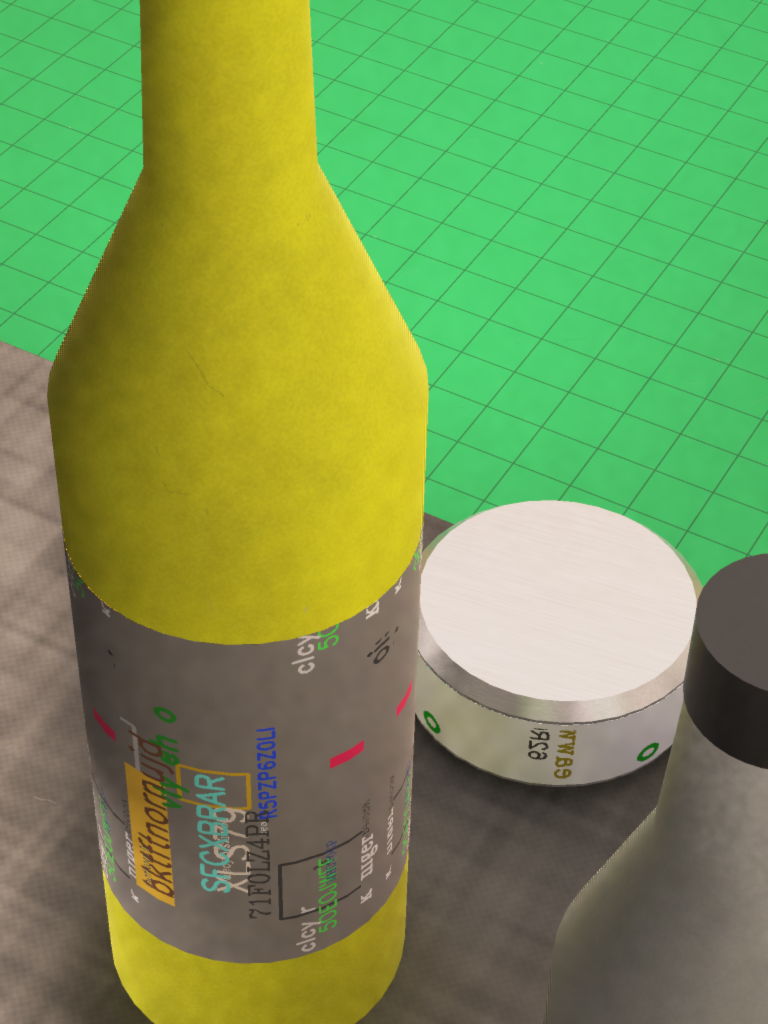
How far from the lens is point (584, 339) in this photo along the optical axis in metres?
1.76

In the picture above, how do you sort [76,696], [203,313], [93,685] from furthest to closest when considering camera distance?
[76,696] > [93,685] > [203,313]

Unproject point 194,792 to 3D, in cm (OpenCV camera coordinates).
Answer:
(-4.1, 6.0, 46.7)

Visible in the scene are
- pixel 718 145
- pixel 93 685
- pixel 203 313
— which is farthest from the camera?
pixel 718 145

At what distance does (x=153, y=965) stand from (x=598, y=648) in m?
0.15

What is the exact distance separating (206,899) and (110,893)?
4.3cm

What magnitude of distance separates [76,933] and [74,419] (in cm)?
19.3

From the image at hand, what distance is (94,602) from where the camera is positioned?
0.44 m

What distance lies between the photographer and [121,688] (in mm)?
455

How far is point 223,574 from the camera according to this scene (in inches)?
16.48

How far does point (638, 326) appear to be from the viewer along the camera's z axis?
1769 millimetres

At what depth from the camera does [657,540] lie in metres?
0.62

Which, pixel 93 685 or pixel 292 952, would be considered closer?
pixel 93 685

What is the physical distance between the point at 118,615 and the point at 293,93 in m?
0.12

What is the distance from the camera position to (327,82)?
201.8 cm

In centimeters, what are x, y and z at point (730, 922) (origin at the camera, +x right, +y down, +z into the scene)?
(5.7, 6.7, 35.5)

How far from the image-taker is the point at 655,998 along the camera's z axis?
36.7 centimetres

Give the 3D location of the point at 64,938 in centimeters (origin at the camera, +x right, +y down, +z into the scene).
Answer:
(-8.2, 11.0, 56.0)

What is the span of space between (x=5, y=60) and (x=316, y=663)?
1691 mm

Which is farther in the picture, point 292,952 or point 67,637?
point 67,637

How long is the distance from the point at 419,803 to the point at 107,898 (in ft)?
0.33

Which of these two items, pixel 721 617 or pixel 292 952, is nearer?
pixel 721 617

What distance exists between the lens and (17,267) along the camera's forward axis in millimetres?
1809
